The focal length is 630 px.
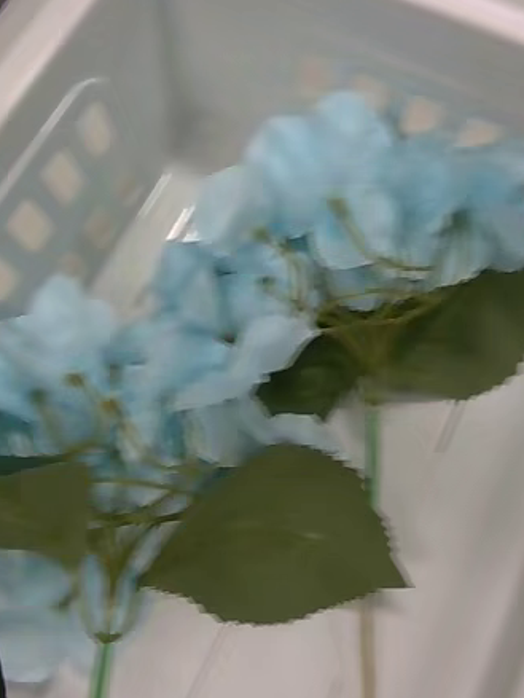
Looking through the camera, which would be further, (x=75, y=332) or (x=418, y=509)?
(x=418, y=509)

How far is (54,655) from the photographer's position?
261mm

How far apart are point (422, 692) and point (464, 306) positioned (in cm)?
16.6

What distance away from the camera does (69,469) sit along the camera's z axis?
0.636 ft

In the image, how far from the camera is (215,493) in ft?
0.74

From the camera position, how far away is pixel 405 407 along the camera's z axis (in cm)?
28.4

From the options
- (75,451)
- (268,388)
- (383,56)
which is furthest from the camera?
(268,388)

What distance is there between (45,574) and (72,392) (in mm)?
84

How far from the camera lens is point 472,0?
0.21 metres

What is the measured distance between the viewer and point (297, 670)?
0.845 feet

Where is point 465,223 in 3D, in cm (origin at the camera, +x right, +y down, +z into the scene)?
(8.2, -5.0, 24.7)

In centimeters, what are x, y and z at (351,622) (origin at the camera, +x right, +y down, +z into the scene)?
(3.8, 11.5, 26.0)

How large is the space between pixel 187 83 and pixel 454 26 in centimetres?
13.1

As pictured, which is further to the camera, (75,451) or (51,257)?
(51,257)

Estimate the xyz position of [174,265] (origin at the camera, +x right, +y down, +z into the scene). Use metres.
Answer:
(-0.034, -0.033, 0.245)

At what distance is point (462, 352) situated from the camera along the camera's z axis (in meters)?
0.28

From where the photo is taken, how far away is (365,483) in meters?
0.25

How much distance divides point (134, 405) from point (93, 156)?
0.12 metres

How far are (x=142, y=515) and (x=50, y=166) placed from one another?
0.466 feet

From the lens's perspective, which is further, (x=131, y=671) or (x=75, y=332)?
(x=131, y=671)

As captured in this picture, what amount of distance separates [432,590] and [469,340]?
4.37 inches

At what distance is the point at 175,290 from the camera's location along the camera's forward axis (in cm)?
24.4

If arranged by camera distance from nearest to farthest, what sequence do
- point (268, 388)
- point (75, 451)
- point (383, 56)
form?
point (75, 451) < point (383, 56) < point (268, 388)
